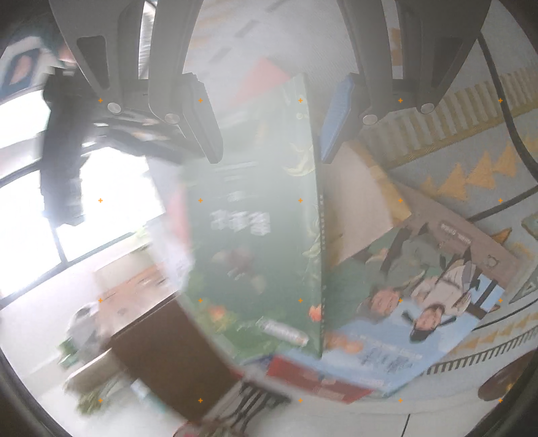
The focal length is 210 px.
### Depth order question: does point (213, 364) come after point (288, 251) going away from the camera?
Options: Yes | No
Yes

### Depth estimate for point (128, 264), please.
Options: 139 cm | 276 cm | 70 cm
139 cm

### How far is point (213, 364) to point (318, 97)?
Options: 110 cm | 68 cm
68 cm

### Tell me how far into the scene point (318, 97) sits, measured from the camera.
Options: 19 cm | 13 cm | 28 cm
13 cm

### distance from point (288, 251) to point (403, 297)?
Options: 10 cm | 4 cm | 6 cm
10 cm

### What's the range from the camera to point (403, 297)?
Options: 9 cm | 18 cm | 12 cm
12 cm

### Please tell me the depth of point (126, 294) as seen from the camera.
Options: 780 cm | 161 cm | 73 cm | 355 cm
73 cm

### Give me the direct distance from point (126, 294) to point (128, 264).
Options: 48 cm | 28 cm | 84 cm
84 cm

